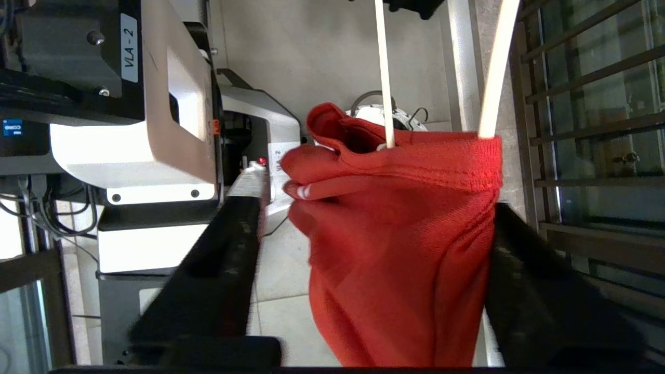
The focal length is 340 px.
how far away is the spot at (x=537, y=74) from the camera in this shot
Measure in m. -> 1.028 m.
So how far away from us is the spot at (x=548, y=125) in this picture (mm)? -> 1016 mm.
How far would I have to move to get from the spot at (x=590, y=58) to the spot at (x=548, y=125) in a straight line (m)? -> 0.218 m.
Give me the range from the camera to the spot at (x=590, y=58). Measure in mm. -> 848 mm.
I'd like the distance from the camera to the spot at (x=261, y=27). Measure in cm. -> 126.5 cm.
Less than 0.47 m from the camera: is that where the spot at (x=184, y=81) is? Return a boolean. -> True
